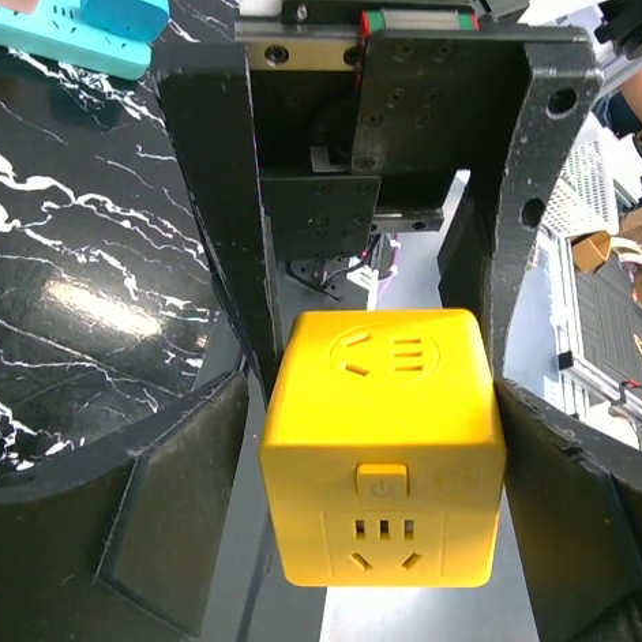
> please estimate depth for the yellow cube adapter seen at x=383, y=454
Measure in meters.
0.121
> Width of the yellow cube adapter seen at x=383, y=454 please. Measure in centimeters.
5.6
